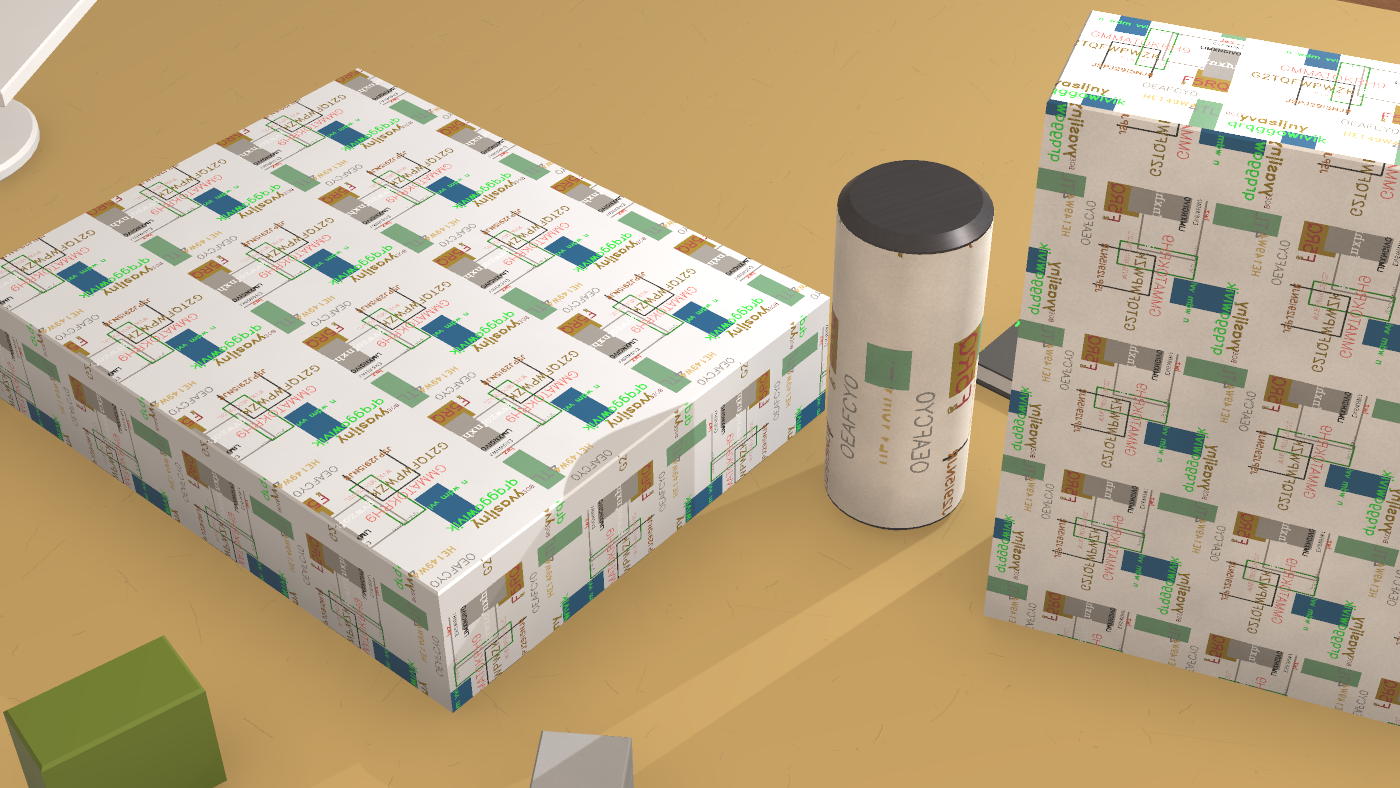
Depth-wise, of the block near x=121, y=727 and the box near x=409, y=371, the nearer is the block.
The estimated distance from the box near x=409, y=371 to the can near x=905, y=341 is eighteen centimetres.
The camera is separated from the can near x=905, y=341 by sixty-eight centimetres.
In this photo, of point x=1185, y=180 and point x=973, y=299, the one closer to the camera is point x=1185, y=180.
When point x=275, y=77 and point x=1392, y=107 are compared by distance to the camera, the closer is point x=1392, y=107.
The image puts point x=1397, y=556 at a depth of sixty-three centimetres.
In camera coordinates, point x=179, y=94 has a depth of ninety-eight centimetres.
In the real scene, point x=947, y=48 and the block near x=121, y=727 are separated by fifty-seven centimetres, point to point.
